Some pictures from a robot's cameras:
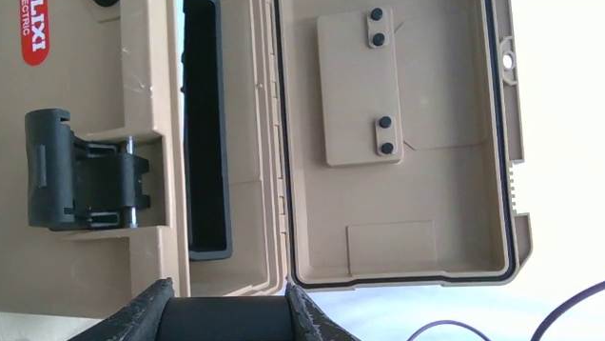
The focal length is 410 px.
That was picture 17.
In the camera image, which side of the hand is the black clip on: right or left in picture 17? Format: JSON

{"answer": "left"}

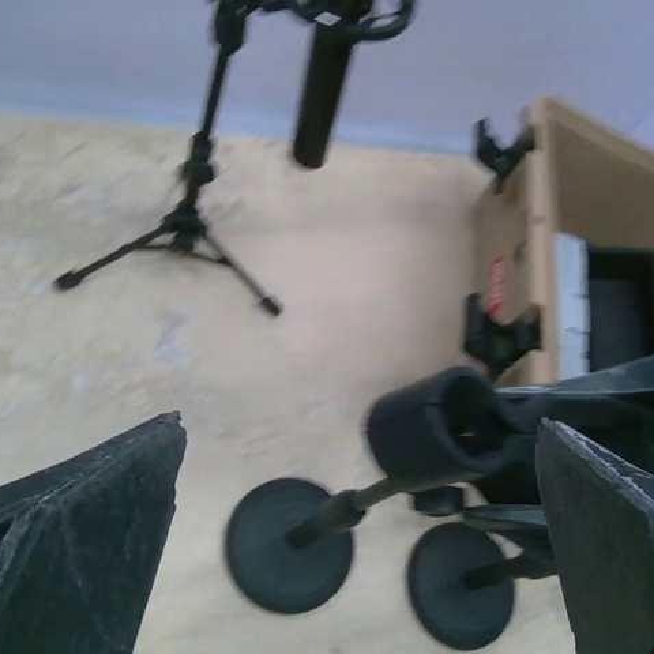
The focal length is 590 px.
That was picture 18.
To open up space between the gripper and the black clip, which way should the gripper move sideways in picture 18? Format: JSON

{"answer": "left"}

